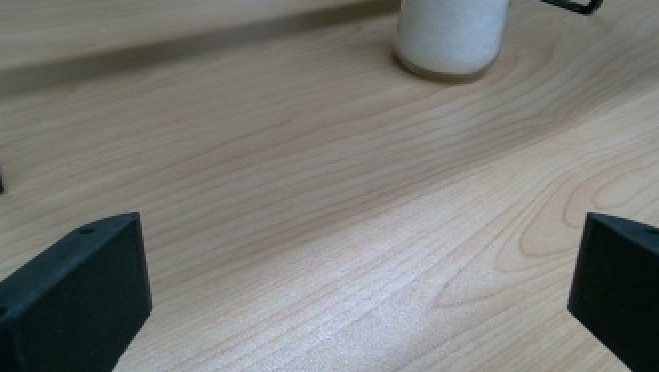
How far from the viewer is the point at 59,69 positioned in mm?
385

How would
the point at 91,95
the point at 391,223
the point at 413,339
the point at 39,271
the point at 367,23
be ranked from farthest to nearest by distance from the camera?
1. the point at 367,23
2. the point at 91,95
3. the point at 391,223
4. the point at 413,339
5. the point at 39,271

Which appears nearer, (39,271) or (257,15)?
(39,271)

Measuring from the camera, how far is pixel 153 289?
202 millimetres

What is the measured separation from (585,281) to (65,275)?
0.321 ft

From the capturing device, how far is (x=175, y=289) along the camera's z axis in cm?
20.2

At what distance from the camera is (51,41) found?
1.429 feet

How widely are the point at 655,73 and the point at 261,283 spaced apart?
42.8cm

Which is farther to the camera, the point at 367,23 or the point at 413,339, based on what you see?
the point at 367,23

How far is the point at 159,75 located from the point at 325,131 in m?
0.170

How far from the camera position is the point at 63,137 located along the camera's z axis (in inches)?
11.83

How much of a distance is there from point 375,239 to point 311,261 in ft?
0.126

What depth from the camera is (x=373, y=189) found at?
0.270 meters

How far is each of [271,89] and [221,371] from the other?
25.2 centimetres

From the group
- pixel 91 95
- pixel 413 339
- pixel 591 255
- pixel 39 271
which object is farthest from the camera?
pixel 91 95

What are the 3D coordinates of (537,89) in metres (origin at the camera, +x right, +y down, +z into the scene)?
(0.181, -0.084, 0.387)

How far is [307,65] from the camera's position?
40.9 centimetres

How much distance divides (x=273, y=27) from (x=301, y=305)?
1.209 feet

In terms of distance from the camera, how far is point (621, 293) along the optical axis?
0.083 meters

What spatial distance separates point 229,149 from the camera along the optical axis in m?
0.298

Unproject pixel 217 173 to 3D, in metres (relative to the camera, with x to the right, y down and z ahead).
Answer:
(-0.072, -0.008, 0.276)

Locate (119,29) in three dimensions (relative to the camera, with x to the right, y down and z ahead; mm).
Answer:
(-227, -169, 465)

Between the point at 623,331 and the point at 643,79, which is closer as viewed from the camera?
the point at 623,331
